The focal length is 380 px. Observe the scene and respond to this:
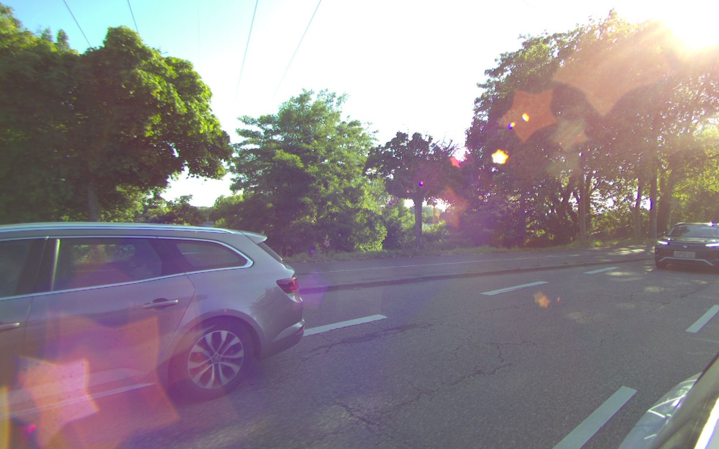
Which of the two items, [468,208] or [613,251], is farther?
[468,208]

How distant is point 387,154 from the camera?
653 inches

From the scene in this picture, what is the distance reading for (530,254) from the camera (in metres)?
15.0

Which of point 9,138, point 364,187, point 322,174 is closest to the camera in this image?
point 9,138

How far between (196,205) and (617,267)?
1505 centimetres

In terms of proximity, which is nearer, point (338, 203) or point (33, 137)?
point (33, 137)

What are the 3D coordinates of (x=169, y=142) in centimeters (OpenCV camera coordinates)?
(-576, -240, 1147)

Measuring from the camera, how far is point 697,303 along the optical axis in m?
7.32

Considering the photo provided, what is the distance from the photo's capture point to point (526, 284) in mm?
9059

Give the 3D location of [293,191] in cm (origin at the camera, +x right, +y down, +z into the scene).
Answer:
(-465, -227, 2677)

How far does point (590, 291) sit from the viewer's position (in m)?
8.38

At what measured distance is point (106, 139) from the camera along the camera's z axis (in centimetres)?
842

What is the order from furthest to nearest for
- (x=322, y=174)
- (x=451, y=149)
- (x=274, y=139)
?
(x=274, y=139), (x=322, y=174), (x=451, y=149)

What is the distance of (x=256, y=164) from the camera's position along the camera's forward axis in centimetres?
2463

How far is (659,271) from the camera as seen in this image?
1213cm

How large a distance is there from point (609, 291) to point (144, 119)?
10697mm

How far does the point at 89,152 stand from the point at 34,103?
147cm

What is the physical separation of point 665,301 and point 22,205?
44.9 ft

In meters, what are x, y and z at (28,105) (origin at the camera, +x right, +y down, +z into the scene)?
(-6.44, -2.23, 7.31)

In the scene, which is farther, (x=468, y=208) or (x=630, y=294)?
(x=468, y=208)

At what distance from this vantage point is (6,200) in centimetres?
840

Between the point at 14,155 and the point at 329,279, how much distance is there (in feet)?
23.9

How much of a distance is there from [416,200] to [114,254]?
12547 mm
